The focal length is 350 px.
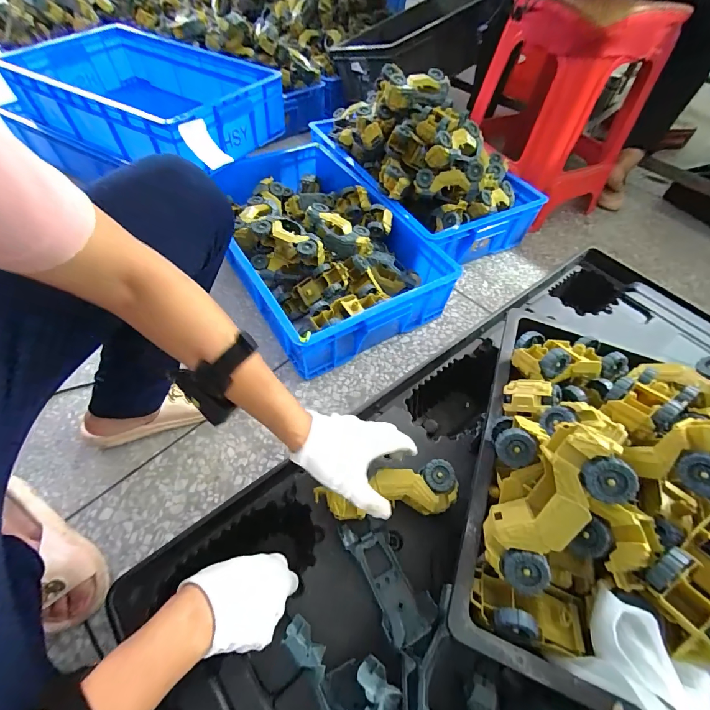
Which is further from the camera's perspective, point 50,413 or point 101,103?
point 101,103

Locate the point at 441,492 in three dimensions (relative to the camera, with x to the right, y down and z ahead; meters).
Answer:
(0.104, 0.165, 0.419)

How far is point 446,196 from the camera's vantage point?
2.602 ft

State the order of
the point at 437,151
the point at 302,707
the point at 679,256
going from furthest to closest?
the point at 679,256 > the point at 437,151 > the point at 302,707

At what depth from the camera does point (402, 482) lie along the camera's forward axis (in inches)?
16.48

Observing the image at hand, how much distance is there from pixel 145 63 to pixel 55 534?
1.309 meters

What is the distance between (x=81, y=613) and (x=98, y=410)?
0.882 ft

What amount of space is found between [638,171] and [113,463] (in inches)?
67.48

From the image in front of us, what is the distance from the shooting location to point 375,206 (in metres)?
0.791

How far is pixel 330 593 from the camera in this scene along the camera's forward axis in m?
0.406

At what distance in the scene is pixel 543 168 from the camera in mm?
911

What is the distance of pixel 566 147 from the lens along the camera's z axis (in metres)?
0.870

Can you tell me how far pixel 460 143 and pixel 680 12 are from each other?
1.690 feet

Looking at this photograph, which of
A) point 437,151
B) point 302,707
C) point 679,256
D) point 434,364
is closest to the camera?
point 302,707

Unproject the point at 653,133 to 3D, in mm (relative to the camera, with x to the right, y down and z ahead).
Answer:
(927, -689, 1086)

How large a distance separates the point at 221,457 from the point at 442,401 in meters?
0.416

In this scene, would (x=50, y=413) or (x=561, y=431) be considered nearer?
(x=561, y=431)

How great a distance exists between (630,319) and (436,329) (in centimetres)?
36.2

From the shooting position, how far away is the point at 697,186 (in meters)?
1.038

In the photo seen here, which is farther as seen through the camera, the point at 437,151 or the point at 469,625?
the point at 437,151

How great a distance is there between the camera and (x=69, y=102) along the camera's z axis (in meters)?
0.809

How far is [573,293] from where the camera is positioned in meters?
0.805

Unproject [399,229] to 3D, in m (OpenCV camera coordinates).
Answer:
(0.101, -0.287, 0.795)
